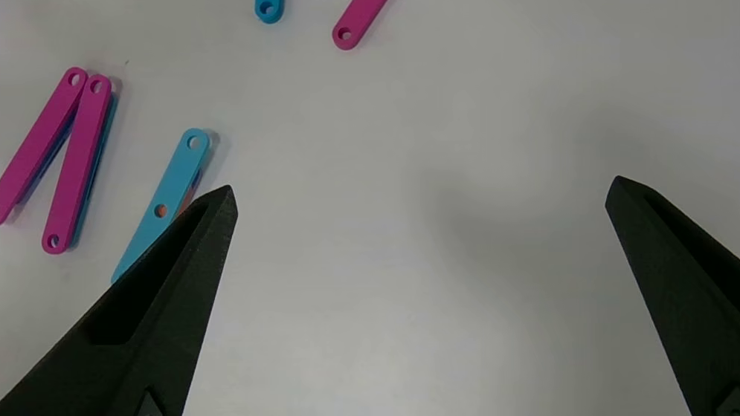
Query: Check whether the spot at pixel column 4, row 32 lies at a greater depth than the spot at pixel column 278, row 342. Yes or no?
Result: yes
Query: What's the depth to the spot at pixel column 88, row 109 (cm)? Roughly is fine. Number only.
Result: 34
Query: So is the spot at pixel column 40, row 242 further from the camera than 49 cm, would you say? Yes or no?
Result: no
Query: What is the distance between the camera and the spot at pixel column 171, row 130 (cm)? Roughly is fine. Number only.
Result: 34
Query: Where along the depth axis is the spot at pixel column 339, row 71, counting from the camera (cm)? Roughly is fine. Number only.
Result: 32
Query: Calculate the distance from the spot at pixel column 88, row 109 to the spot at pixel column 40, row 242. [cm] Roughly is fine. Number only.
Result: 10
